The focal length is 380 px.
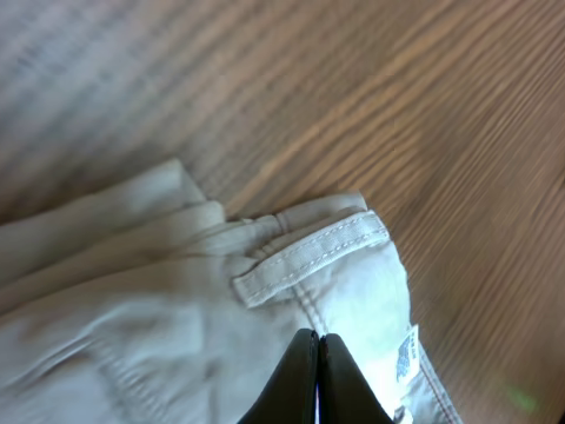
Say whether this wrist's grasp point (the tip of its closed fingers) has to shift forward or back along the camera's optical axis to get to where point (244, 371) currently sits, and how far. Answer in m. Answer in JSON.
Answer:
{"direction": "forward", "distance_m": 0.065}

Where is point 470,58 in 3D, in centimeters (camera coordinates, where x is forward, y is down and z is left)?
(22.1, -9.3, -11.4)

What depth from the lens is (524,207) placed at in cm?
26.3

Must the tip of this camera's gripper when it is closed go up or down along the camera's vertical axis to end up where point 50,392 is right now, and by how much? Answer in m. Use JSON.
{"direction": "down", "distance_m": 0.028}

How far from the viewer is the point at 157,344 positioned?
148mm

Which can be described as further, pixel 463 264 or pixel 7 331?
pixel 463 264

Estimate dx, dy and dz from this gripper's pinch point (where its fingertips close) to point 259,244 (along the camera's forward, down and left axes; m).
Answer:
(0.079, -0.019, 0.019)

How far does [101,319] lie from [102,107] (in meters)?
0.077

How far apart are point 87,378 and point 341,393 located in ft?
0.377

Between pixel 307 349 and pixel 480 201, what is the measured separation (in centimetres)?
20.8

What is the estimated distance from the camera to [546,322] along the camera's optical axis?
11.69 inches

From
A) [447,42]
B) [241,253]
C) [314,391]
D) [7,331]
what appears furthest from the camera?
[447,42]

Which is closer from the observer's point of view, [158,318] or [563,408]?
[158,318]

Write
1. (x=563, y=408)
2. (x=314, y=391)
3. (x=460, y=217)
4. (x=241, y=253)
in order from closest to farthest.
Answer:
(x=314, y=391), (x=241, y=253), (x=460, y=217), (x=563, y=408)

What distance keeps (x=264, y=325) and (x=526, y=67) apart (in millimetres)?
241

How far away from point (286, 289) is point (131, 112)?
0.309ft

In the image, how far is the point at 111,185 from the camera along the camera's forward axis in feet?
0.501

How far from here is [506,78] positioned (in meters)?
0.237

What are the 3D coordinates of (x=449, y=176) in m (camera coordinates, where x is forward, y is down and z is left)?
(0.227, -0.022, -0.103)

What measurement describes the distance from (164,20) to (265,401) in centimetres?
14.5

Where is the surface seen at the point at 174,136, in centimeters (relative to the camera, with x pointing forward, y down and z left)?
(16.0, -3.1, 4.3)

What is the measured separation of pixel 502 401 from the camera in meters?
0.284

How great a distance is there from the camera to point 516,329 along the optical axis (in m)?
0.279

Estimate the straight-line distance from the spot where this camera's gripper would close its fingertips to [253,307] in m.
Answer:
0.071

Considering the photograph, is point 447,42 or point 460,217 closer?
point 447,42

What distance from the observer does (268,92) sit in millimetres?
173

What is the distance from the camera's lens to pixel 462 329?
9.89 inches
